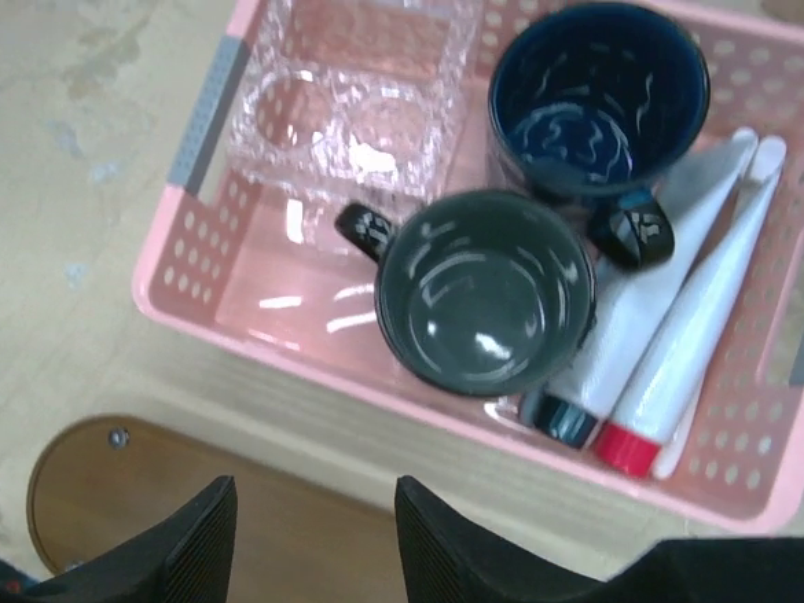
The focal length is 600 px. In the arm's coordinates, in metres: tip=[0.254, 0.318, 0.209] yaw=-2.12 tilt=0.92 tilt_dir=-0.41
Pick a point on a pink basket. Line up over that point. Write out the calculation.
Pink basket: pixel (239, 282)
Where the gripper would land: (381, 458)
Error right in the image ≈ -0.082 m
Error up in the image ≈ 0.105 m
Image right, in the arm's axes = (cos(yaw), sin(yaw)) = (cos(-2.12), sin(-2.12)) = (-0.522, -0.853)
Image up, in the arm's axes = (-sin(yaw), cos(yaw)) = (0.853, -0.522)
Move = error right × image right + error up × image up = -0.082 × (-0.522, -0.853) + 0.105 × (0.853, -0.522) = (0.132, 0.015) m
Goal = tip + move = (0.254, 0.318) + (0.132, 0.015) = (0.386, 0.333) m
Length of the move = √(0.132² + 0.015²) = 0.133 m
Lined up already (within 0.02 m)? 0.133 ≥ 0.02, so no
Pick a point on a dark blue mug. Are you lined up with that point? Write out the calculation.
Dark blue mug: pixel (599, 88)
Where the gripper would land: (381, 458)
Error right in the image ≈ 0.122 m
Error up in the image ≈ 0.188 m
Image right, in the arm's axes = (cos(yaw), sin(yaw)) = (cos(-2.12), sin(-2.12)) = (-0.522, -0.853)
Image up, in the arm's axes = (-sin(yaw), cos(yaw)) = (0.853, -0.522)
Move = error right × image right + error up × image up = 0.122 × (-0.522, -0.853) + 0.188 × (0.853, -0.522) = (0.097, -0.202) m
Goal = tip + move = (0.254, 0.318) + (0.097, -0.202) = (0.351, 0.116) m
Length of the move = √(0.097² + (-0.202)²) = 0.224 m
Lined up (within 0.02 m)? 0.224 ≥ 0.02, so no
